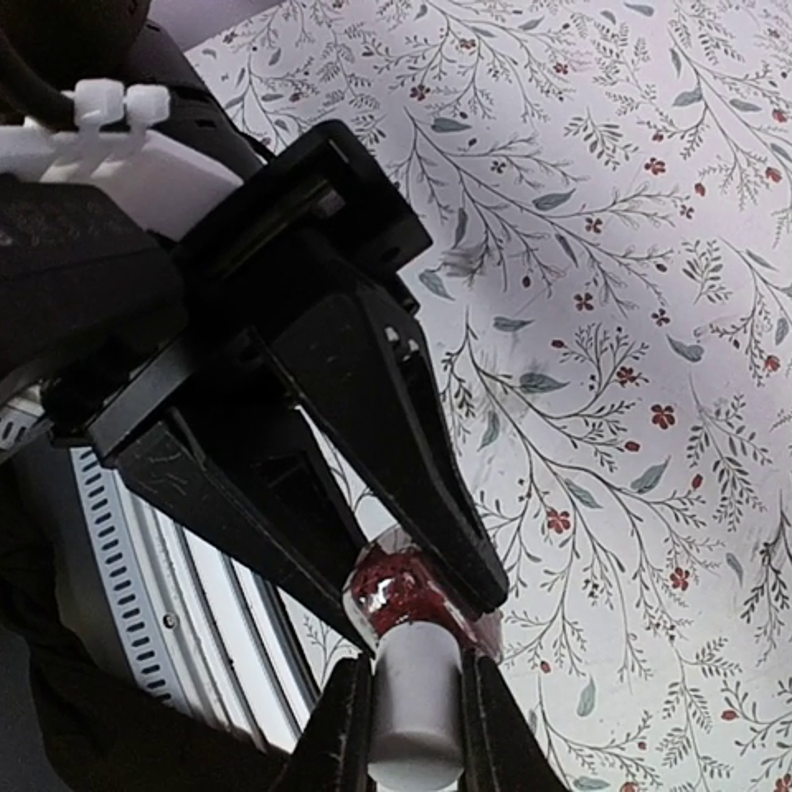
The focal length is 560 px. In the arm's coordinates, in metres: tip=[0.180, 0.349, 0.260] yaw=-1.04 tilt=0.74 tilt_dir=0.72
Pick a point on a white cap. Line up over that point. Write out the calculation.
White cap: at (414, 749)
Where the gripper would land: (483, 589)
Gap right in the image ≈ 0.004 m
Gap up in the image ≈ -0.005 m
Image right, in the arm's axes = (cos(yaw), sin(yaw)) = (cos(-1.04), sin(-1.04)) = (0.506, -0.862)
Image up, in the arm's axes = (-sin(yaw), cos(yaw)) = (0.862, 0.506)
Move = gap right × image right + gap up × image up = 0.004 × (0.506, -0.862) + (-0.005) × (0.862, 0.506) = (-0.002, -0.006) m
Target = tip + move = (0.180, 0.349) + (-0.002, -0.006) = (0.178, 0.343) m
Length of the move = √((-0.002)² + (-0.006)²) = 0.006 m
Already lined up (within 0.02 m)? 0.006 < 0.02, so yes
